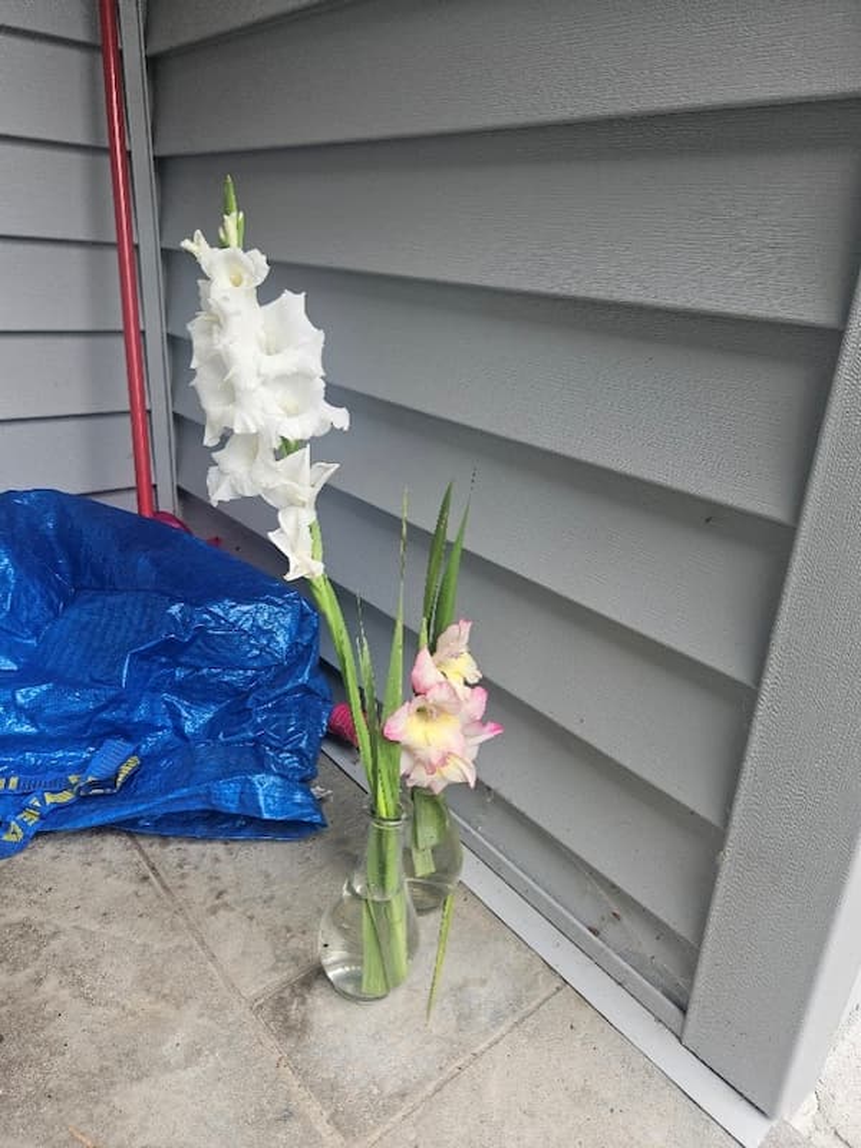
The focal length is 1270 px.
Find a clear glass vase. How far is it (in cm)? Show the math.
Position in the image: (372, 920)
Opposite edges: (358, 999), (389, 820)
Size in the image = sqrt((389 - 358)^2 + (999 - 820)^2) = 182 px
Physical size ≈ 20.9 cm
Distance from the camera = focal length * physical size / size in the image = 1270 * 20.9 / 182 = 145.8 cm
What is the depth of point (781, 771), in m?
1.28
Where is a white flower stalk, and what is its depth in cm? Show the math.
Position in the image: (260, 389)
Opposite edges: (228, 177), (300, 576)
Size in the image = sqrt((300 - 228)^2 + (576 - 177)^2) = 405 px
Physical size ≈ 39.2 cm
Distance from the camera = focal length * physical size / size in the image = 1270 * 39.2 / 405 = 122.9 cm
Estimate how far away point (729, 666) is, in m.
1.32
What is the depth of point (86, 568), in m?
1.90
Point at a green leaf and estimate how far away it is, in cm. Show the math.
Position in the image: (392, 698)
Opposite edges: (386, 815), (403, 494)
Size in the image = sqrt((403 - 386)^2 + (815 - 494)^2) = 321 px
Physical size ≈ 34.9 cm
Distance from the camera = focal length * physical size / size in the image = 1270 * 34.9 / 321 = 138.1 cm
